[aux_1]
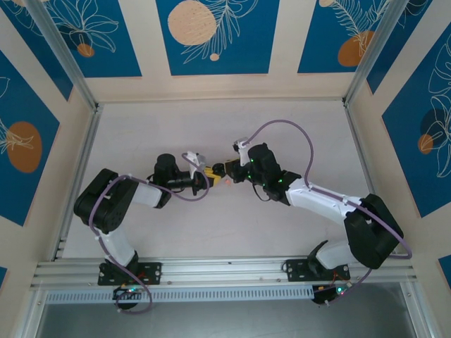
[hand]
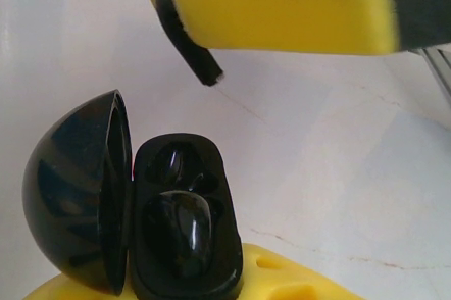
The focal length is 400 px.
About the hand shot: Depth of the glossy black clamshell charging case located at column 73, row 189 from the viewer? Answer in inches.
2.6 in
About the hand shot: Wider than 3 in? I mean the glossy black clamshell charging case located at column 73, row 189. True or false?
False
